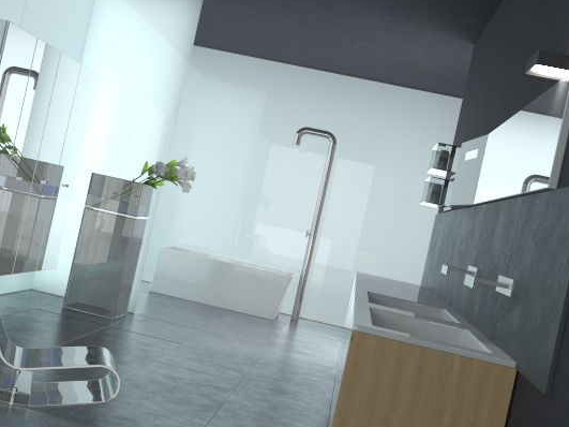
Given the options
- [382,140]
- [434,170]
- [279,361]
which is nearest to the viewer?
[434,170]

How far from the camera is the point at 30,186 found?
909 centimetres

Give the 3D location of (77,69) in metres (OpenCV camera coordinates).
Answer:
(-2.14, -1.49, 9.72)

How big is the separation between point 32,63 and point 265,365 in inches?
144

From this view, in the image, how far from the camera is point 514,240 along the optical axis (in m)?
4.97

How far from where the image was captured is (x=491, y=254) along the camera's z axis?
5701 mm

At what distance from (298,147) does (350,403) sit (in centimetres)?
1052

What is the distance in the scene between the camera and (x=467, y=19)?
9566 mm

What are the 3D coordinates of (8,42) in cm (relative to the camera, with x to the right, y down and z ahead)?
(-231, -143, 781)

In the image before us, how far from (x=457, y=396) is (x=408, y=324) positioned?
124 centimetres

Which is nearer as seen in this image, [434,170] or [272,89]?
[434,170]

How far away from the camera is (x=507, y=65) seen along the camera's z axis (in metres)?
7.13

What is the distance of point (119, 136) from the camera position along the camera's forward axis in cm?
1095

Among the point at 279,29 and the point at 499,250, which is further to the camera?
the point at 279,29

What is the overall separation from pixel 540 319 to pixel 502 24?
478 cm

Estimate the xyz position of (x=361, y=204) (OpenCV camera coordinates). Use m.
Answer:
(1.17, -0.14, 14.54)

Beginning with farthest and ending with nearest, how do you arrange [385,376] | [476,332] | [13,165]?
[13,165]
[476,332]
[385,376]

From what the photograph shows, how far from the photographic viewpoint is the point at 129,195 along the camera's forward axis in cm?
1012

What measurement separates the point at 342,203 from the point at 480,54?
526 centimetres

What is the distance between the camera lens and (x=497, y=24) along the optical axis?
8.54 meters

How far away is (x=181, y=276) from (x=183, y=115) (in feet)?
8.95

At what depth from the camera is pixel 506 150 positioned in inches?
232

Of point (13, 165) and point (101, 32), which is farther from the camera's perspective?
point (101, 32)
